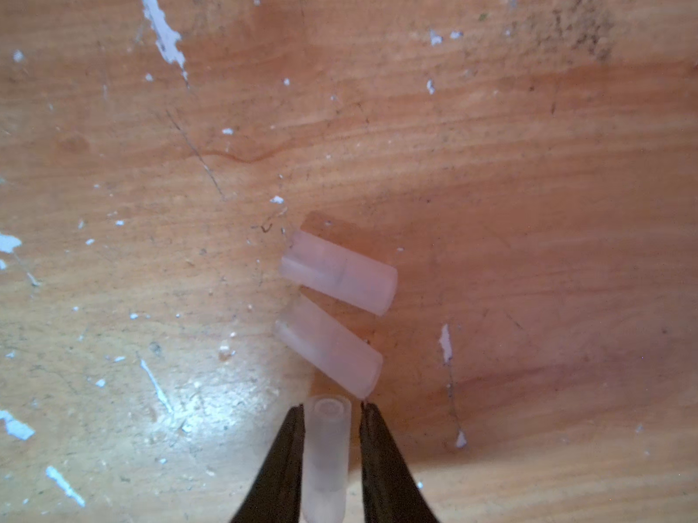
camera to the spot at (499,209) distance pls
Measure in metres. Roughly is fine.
0.10
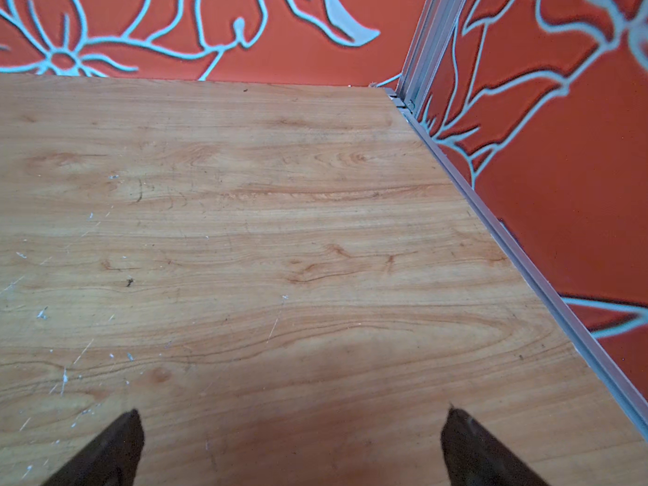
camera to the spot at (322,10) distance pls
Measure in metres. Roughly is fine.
0.40
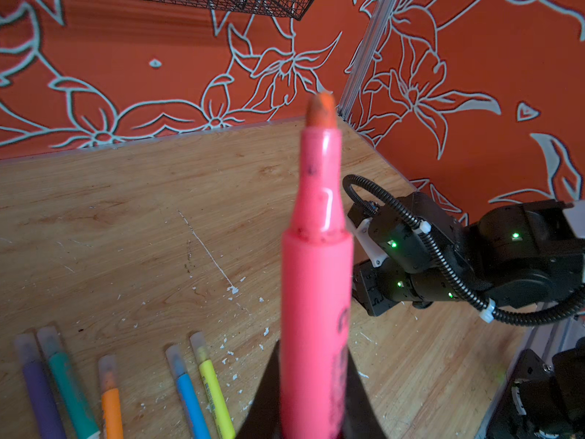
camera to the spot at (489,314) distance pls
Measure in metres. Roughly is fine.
0.21
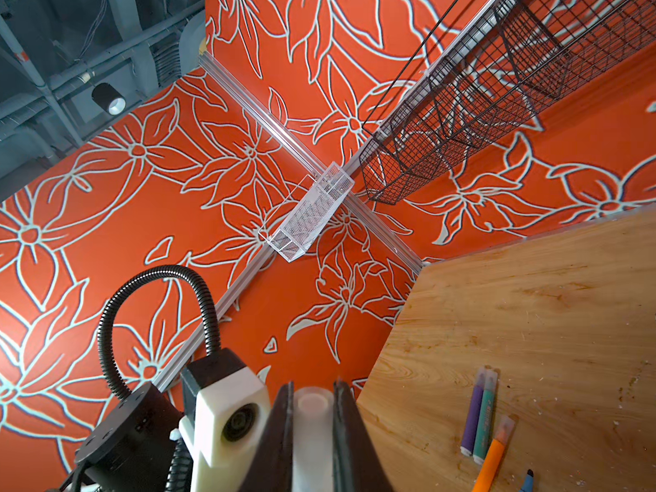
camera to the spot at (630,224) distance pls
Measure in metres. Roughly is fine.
0.48
